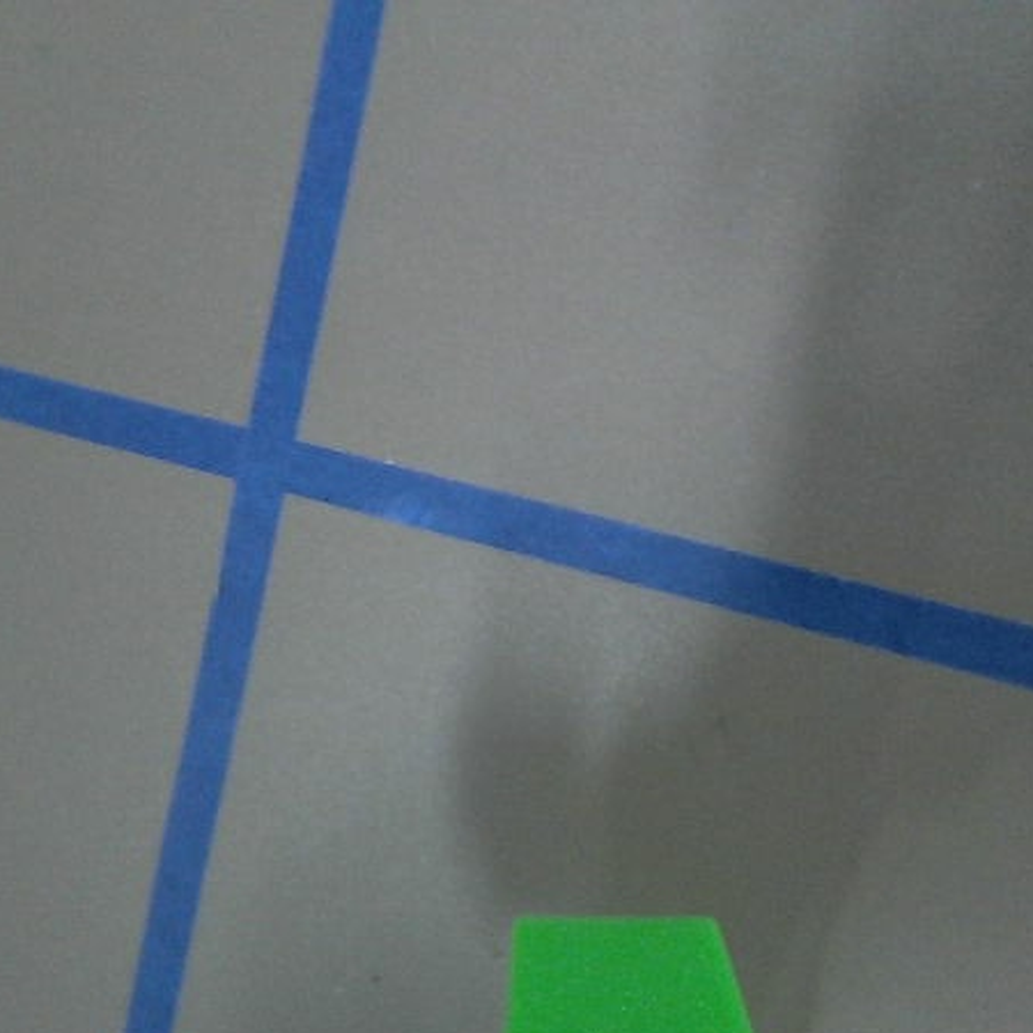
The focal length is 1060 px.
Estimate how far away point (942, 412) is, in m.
0.17
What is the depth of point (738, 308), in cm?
18.0
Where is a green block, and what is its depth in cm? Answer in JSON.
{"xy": [623, 999], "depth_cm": 13.6}
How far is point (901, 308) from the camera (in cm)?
17.5
